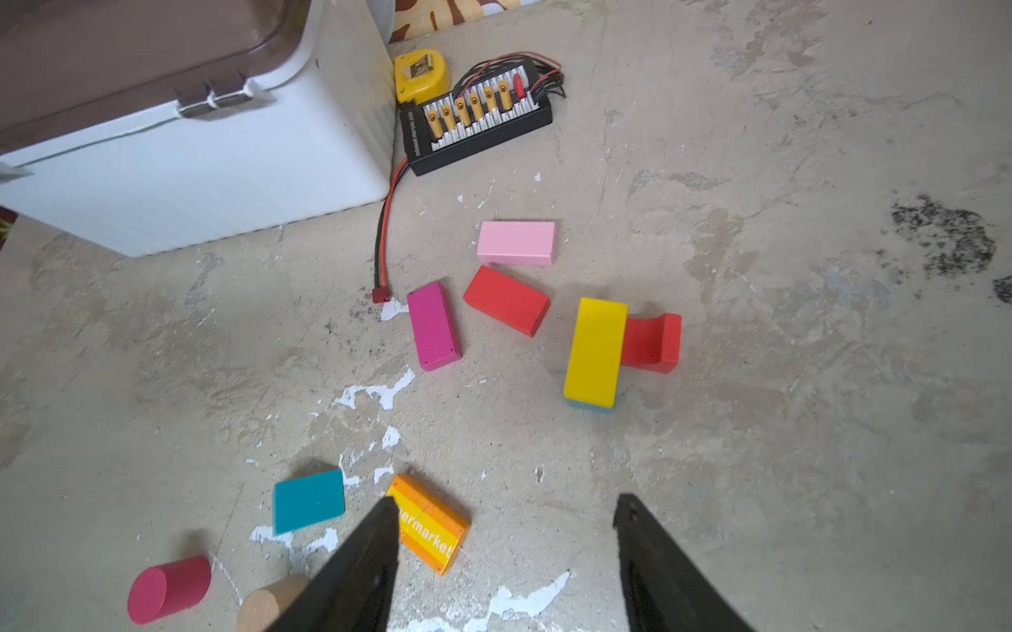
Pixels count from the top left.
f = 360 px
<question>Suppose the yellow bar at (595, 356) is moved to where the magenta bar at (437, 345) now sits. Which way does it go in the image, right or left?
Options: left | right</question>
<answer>left</answer>
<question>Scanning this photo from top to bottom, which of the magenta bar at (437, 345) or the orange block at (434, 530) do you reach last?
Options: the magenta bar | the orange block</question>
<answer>the orange block</answer>
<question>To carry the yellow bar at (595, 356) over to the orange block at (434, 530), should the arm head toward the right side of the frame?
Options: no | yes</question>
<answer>no</answer>
